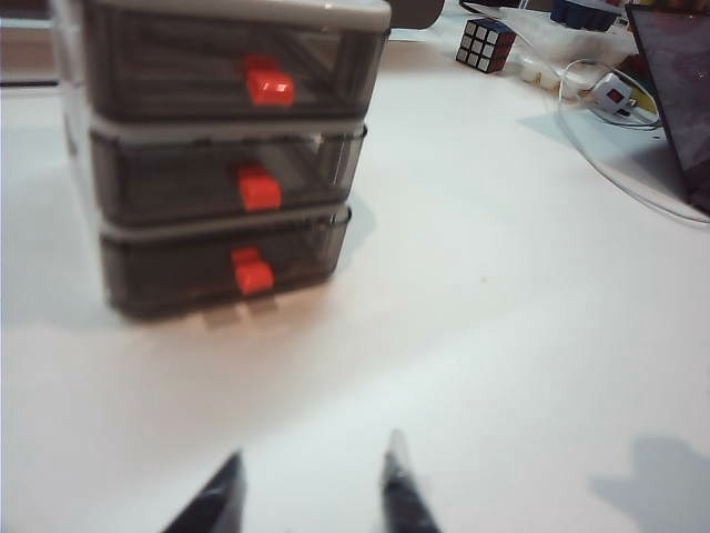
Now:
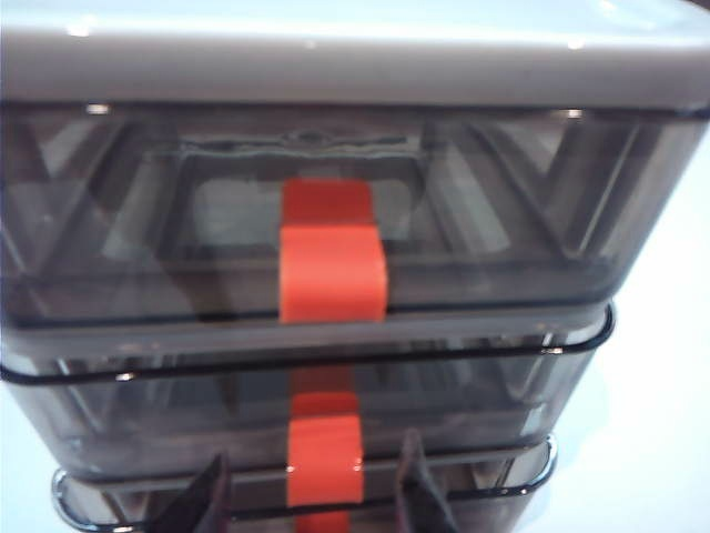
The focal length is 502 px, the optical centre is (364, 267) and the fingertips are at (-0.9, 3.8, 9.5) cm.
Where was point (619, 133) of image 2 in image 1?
[360, 39]
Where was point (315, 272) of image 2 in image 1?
[267, 90]
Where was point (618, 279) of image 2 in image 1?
[365, 110]
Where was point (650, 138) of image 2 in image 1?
[372, 43]
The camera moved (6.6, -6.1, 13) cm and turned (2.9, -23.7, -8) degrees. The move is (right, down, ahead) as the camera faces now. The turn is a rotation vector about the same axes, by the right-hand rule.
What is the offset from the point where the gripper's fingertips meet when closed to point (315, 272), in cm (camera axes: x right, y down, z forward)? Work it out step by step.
Match in image 1: (267, 90)
Lens distortion: small
Corrected for the turn = (267, 90) rotated by (-2.9, 23.7, 8) degrees = (501, 119)
Parallax in x = 501 − 315 = 186 px
Pixels from centre = 501 − 364 = 137 px
Depth = (focal length × move right − pixels from centre × move ahead) / parallax = (502 × 6.6 − 137 × 13) / 186 = (3313.2 − 1781) / 186 = 1532.2 / 186 = 8.2 cm
Right of the camera = (x − centre x) × depth / focal length = (315 − 364) × 8.2 / 502 = -0.8 cm
Down from the camera = (y − centre y) × depth / focal length = (272 − 267) × 8.2 / 502 = 0.1 cm
From the fingertips = (right, down, depth) − fingertips = (-0.8, 0.1, 8.2) − (-0.9, 3.8, 9.5) = (0.1, -3.7, -1.3) cm
Between the fingers? no
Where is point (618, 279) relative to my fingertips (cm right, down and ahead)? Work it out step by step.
Match in image 1: (365, 110)
Lens distortion: small
Corrected for the turn = (365, 110) rotated by (-2.9, 23.7, 8) degrees = (606, 141)
Parallax in y = 141 − 279 = -138 px
Pixels from centre = 141 − 267 = -126 px
Depth = (focal length × move down − pixels from centre × move ahead) / parallax = (502 × (-6.1) − (-126) × 13) / (-138) = (-3062.2 − (-1638)) / (-138) = -1424.2 / (-138) = 10.3 cm
Right of the camera = (x − centre x) × depth / focal length = (618 − 364) × 10.3 / 502 = 5.2 cm
Down from the camera = (y − centre y) × depth / focal length = (279 − 267) × 10.3 / 502 = 0.2 cm
From the fingertips = (right, down, depth) − fingertips = (5.2, 0.2, 10.3) − (-0.9, 3.8, 9.5) = (6.1, -3.6, 0.8) cm
Between the fingers? no
